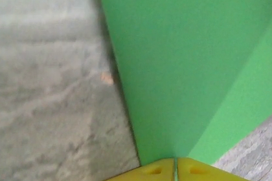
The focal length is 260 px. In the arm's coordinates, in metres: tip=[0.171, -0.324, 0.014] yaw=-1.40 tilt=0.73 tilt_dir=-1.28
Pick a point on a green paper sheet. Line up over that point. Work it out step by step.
Green paper sheet: pixel (200, 37)
Going straight down, the gripper lands at: (170, 169)
Error right in the image ≈ 0.012 m
Error up in the image ≈ 0.049 m
Image right, in the arm's axes = (cos(yaw), sin(yaw)) = (cos(-1.40), sin(-1.40)) = (0.170, -0.985)
Image up, in the arm's axes = (-sin(yaw), cos(yaw)) = (0.985, 0.170)
Move = error right · image right + error up · image up = 0.012 · (0.170, -0.985) + 0.049 · (0.985, 0.170) = (0.050, -0.003) m
Target = tip + move = (0.171, -0.324) + (0.050, -0.003) = (0.221, -0.327) m
Length of the move = √(0.050² + (-0.003)²) = 0.050 m
Lined up already (within 0.02 m)? 0.050 ≥ 0.02, so no
